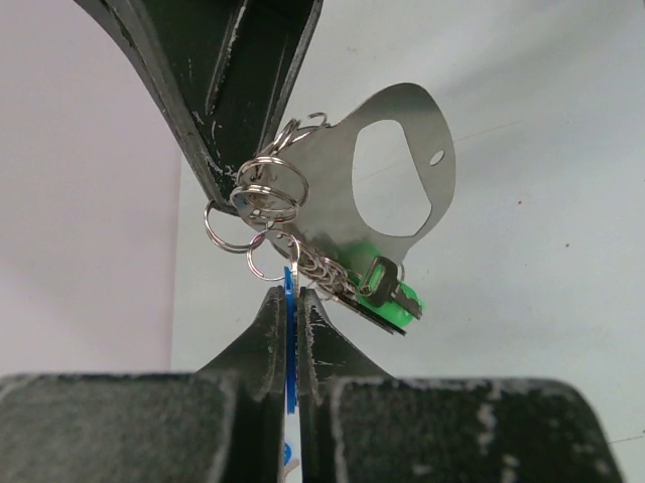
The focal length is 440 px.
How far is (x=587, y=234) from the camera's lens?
33.7 centimetres

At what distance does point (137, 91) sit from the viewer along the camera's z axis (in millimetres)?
794

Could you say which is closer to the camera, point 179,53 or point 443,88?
point 179,53

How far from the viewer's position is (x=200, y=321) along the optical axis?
690mm

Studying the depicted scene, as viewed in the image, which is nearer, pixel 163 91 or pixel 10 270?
pixel 163 91

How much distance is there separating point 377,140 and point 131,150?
492 mm

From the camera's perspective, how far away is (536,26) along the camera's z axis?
387 mm

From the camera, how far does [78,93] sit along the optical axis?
2.341ft

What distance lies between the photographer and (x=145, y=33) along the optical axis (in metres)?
0.130

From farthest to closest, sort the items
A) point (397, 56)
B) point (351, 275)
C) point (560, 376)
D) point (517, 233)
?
point (397, 56) → point (517, 233) → point (560, 376) → point (351, 275)

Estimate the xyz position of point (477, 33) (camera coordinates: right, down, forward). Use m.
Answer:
(0.149, -0.202, 0.426)

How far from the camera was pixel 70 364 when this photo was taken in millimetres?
632

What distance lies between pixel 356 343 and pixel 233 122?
1.184 ft

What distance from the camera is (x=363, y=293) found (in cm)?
16.6

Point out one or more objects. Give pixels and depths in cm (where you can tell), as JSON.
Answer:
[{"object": "blue-headed key", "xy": [288, 332], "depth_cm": 10.1}, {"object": "keyring", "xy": [434, 131]}, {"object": "green-headed key", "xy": [389, 301], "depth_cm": 17.1}]

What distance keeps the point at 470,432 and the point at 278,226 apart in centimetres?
12.6

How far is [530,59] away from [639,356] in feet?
0.835

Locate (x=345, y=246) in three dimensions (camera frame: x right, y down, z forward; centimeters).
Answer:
(0.8, 0.2, 16.4)
